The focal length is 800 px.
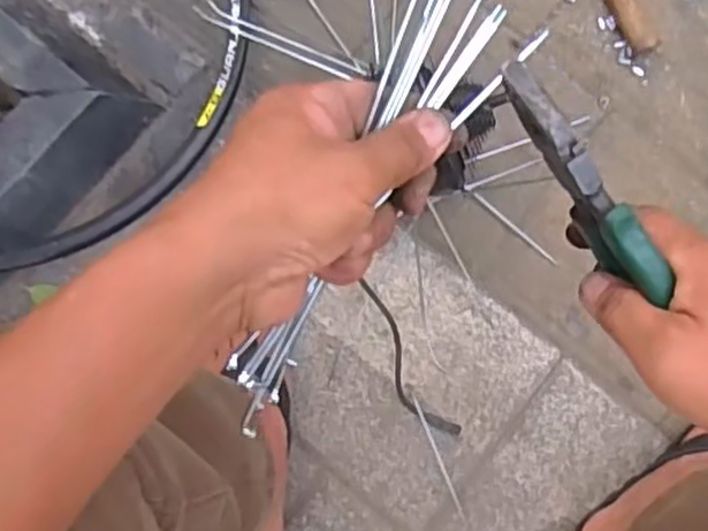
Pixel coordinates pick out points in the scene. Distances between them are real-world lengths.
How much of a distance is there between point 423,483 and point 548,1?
54.8 centimetres

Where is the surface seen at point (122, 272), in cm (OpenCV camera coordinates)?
(-8.5, 0.3, 30.4)

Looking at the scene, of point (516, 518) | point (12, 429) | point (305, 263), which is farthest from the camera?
point (516, 518)

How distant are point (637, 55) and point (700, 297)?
0.59 meters

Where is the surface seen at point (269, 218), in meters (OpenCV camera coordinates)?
(-0.032, -0.018, 0.317)

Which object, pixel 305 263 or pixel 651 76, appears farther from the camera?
pixel 651 76

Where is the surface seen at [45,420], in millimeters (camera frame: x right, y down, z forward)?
(-109, 55, 293)

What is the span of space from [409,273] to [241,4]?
0.34m

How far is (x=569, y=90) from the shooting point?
89.1 cm

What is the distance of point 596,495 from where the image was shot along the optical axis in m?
0.81

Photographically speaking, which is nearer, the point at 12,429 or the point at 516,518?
the point at 12,429

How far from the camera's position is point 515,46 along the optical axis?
0.90 meters

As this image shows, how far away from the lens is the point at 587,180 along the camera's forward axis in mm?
383

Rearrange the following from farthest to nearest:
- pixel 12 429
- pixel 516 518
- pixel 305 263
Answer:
pixel 516 518 → pixel 305 263 → pixel 12 429

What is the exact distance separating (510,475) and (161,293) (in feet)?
1.96

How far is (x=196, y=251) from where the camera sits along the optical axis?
312mm

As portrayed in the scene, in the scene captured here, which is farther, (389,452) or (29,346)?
(389,452)

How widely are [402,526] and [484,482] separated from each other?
0.313ft

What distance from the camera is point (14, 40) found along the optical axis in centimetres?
82.9

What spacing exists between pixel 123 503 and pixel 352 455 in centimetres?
44.2

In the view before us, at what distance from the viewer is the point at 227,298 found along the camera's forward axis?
0.33 meters

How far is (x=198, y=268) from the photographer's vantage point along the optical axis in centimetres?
31.4

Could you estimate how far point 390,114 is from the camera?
378 millimetres
